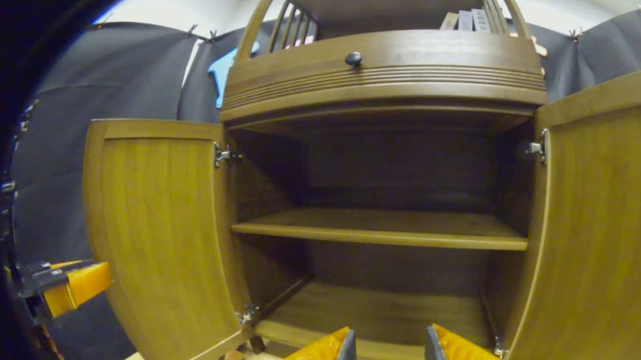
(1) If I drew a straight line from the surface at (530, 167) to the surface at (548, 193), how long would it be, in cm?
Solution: 7cm
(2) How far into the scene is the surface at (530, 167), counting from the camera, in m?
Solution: 0.29m
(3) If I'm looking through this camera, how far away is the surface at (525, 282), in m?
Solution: 0.26m
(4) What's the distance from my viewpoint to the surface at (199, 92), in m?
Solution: 1.05m
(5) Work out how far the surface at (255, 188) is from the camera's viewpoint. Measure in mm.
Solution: 549mm
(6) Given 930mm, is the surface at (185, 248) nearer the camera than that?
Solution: yes
